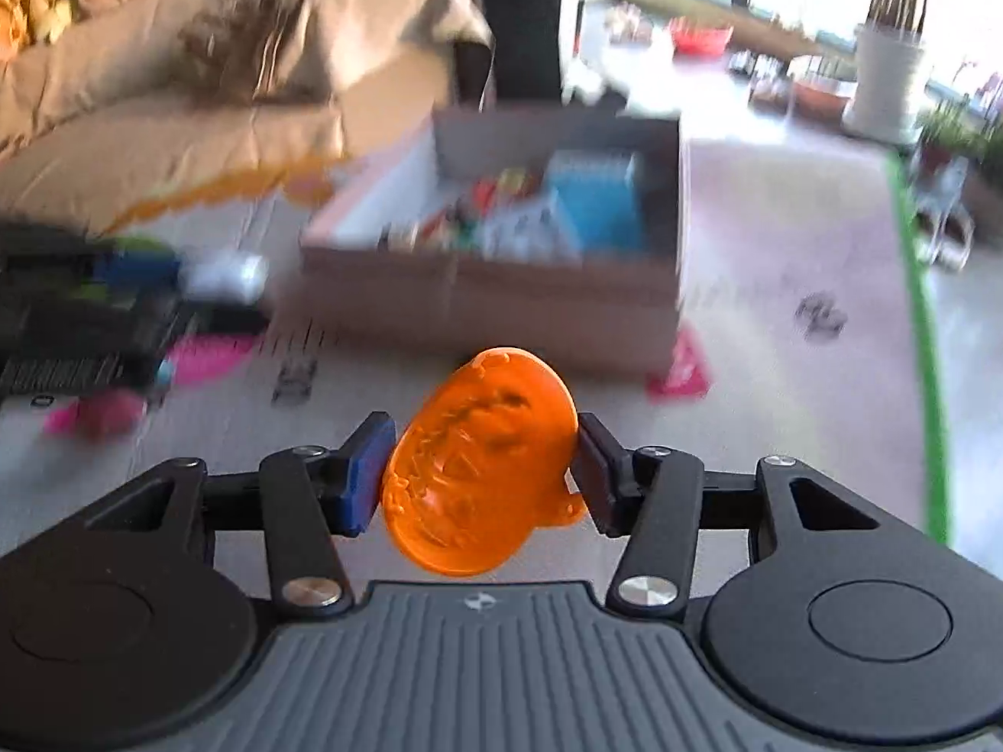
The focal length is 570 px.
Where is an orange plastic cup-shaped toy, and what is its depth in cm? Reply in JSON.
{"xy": [484, 472], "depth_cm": 12.2}
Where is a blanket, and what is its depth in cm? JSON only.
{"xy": [167, 110], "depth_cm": 107.4}
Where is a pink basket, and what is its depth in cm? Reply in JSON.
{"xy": [701, 40], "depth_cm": 236.8}
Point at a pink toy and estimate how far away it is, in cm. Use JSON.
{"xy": [98, 415], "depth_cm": 28.9}
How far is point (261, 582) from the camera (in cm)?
20.4
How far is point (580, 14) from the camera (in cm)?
179.4
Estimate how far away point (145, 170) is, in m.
0.943
